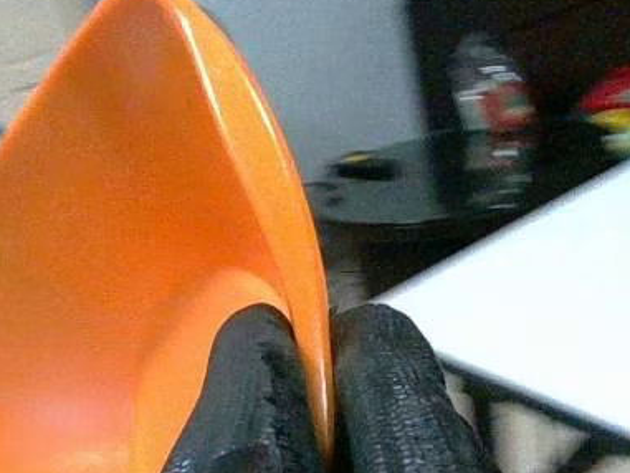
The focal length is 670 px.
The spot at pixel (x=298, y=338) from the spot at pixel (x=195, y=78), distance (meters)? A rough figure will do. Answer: 0.05 m.
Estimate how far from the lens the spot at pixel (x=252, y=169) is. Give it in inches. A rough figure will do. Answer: 3 in.
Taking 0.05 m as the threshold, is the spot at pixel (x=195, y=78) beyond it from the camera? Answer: Yep.
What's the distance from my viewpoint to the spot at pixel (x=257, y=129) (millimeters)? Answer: 90 mm.
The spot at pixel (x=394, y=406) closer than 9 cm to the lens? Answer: Yep.
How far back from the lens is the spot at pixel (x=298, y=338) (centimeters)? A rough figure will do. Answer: 8 cm.
